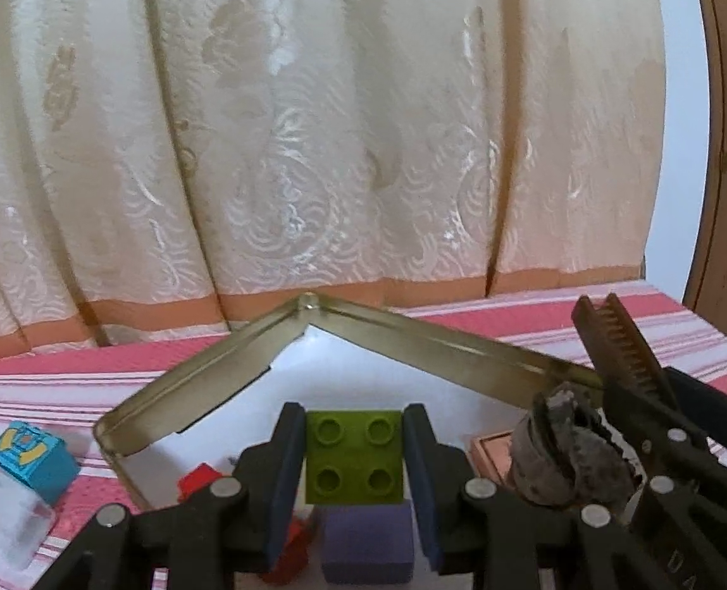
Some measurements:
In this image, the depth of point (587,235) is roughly 0.395 m.
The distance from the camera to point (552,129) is 0.309 m.
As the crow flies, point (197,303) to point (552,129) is 0.373 m.
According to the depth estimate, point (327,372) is 0.282 m from the camera.
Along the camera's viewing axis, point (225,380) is 0.255 m out.
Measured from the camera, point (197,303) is 0.341 m away.
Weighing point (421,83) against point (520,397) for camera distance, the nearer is point (520,397).
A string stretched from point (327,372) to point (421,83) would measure 0.250 m.
